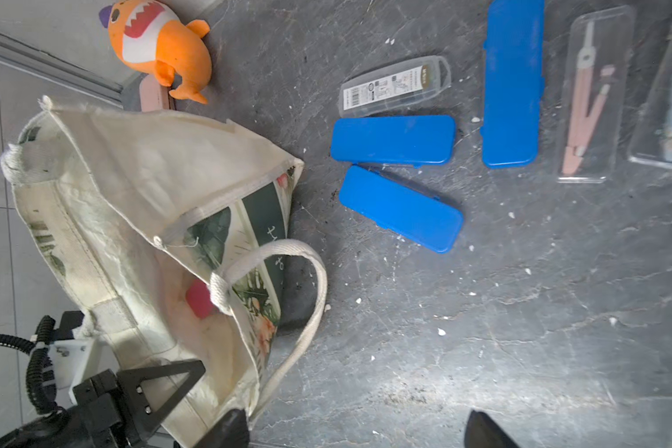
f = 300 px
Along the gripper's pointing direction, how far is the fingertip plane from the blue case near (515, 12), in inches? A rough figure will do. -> ~12 in
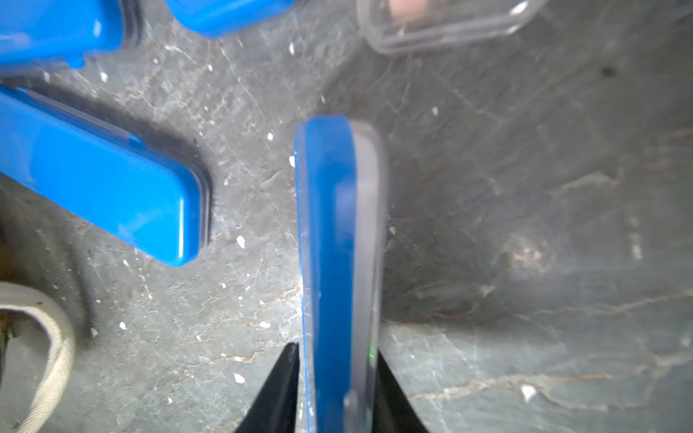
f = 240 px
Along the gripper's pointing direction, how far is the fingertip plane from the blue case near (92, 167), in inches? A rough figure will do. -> ~2 in
